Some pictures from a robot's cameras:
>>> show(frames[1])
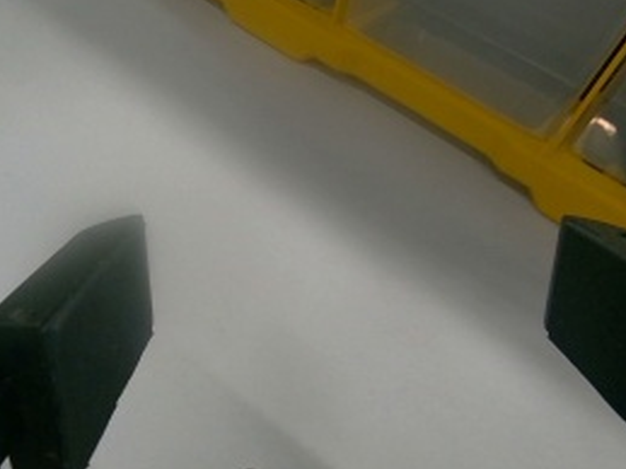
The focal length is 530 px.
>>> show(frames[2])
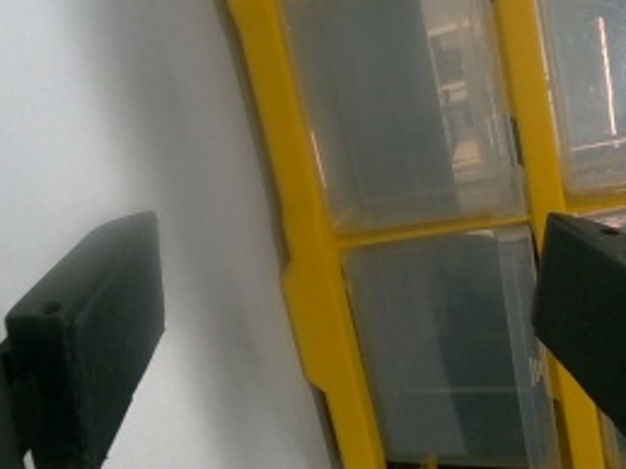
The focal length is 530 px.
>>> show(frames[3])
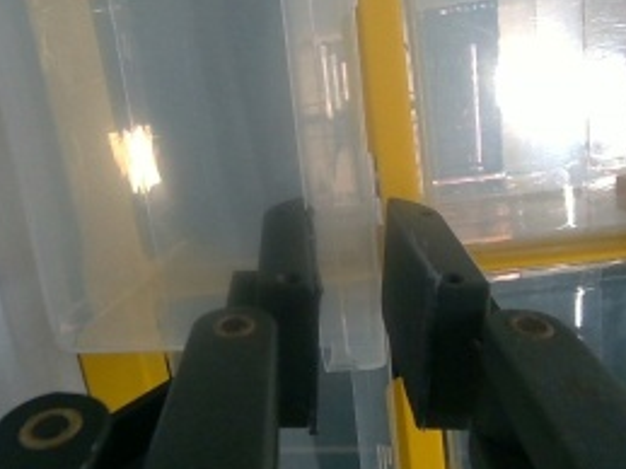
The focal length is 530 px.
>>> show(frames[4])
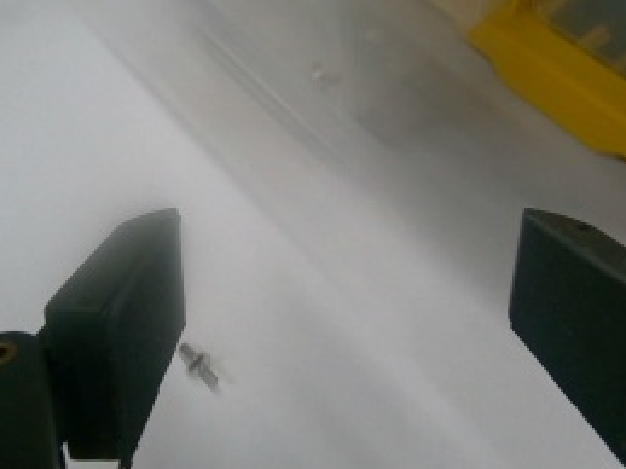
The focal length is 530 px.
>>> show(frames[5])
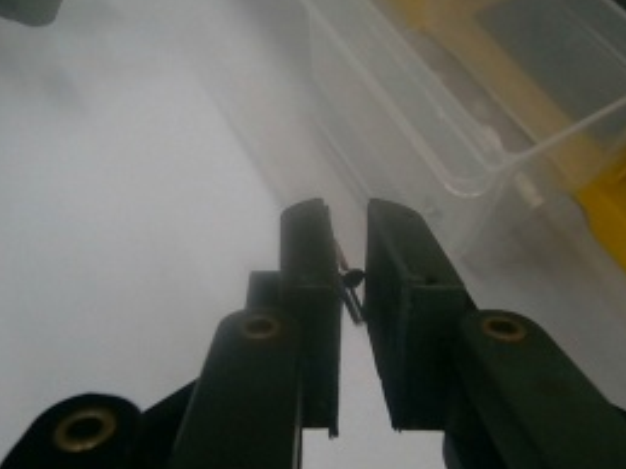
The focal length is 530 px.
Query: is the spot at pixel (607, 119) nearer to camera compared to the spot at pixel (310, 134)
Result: yes
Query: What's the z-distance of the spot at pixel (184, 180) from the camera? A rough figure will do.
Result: 26 cm
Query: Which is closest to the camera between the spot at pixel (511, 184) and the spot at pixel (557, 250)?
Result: the spot at pixel (511, 184)
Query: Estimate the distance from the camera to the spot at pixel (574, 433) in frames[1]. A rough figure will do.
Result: 17 cm
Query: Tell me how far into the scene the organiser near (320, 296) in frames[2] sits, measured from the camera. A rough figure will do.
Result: 23 cm
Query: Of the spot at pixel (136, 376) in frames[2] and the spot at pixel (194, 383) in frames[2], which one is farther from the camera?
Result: the spot at pixel (194, 383) in frames[2]
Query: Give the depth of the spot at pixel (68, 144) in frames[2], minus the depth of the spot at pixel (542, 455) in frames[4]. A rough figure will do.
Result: -4 cm
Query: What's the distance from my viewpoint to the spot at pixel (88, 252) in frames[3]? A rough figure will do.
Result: 17 cm
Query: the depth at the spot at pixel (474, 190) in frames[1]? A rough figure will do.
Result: 24 cm
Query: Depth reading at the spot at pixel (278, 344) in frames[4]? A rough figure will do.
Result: 19 cm
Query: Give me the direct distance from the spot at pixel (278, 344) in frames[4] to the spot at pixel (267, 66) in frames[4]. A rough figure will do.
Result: 13 cm
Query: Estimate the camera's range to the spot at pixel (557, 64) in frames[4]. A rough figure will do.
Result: 20 cm
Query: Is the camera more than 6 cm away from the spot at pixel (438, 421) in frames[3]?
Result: yes
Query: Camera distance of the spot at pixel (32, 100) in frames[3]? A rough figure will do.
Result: 16 cm
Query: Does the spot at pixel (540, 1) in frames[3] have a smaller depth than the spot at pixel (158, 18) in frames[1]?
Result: yes
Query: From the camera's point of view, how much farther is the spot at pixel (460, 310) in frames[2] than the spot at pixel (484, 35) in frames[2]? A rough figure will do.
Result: 3 cm
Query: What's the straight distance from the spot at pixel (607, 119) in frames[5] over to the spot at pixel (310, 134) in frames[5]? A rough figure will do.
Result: 14 cm
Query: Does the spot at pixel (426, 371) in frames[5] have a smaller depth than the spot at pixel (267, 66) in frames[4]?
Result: yes
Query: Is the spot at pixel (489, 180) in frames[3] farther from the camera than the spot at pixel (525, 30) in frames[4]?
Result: no
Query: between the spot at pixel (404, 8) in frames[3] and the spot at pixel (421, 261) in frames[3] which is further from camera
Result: the spot at pixel (404, 8) in frames[3]
